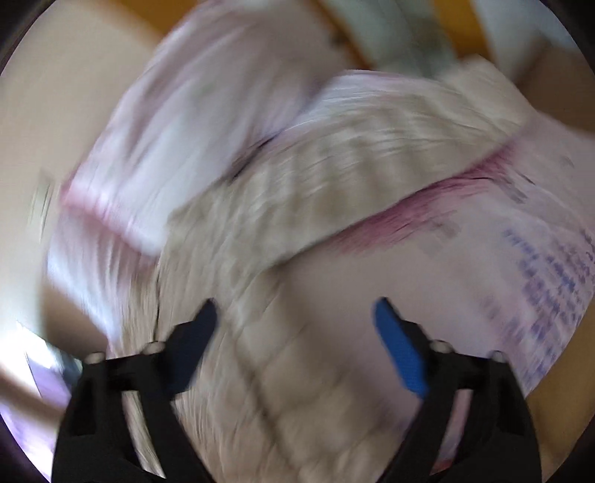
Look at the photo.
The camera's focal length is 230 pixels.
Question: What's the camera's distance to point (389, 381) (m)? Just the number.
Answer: 0.123

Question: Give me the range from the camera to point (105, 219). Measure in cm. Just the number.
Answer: 41.2

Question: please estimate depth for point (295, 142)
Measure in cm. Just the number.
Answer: 36.6

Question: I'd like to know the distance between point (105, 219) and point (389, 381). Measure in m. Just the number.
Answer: 0.624

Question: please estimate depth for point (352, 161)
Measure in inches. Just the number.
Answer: 9.8

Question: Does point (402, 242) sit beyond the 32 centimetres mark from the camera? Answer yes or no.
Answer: no

